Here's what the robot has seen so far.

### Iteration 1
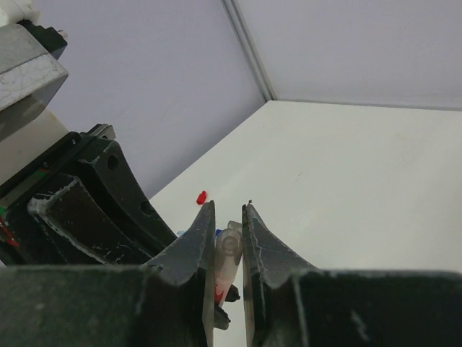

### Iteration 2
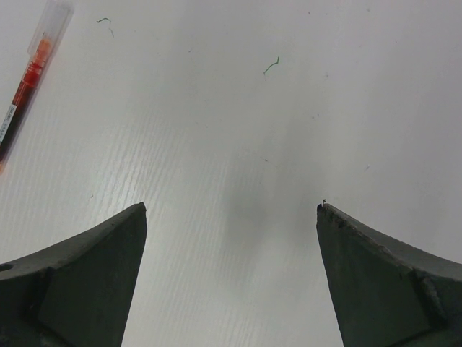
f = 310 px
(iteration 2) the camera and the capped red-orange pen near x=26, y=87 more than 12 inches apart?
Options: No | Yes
No
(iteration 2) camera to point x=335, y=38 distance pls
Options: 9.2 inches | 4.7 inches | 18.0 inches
9.2 inches
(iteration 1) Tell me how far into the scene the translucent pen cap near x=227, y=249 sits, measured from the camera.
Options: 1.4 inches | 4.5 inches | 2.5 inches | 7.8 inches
4.5 inches
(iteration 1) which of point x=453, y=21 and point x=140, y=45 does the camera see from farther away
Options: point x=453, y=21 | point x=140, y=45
point x=140, y=45
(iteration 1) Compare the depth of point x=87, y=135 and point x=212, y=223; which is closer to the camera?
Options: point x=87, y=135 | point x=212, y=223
point x=212, y=223
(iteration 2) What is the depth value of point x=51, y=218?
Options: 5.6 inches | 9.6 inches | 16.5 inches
9.6 inches
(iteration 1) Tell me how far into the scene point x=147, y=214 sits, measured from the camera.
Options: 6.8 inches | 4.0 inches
6.8 inches
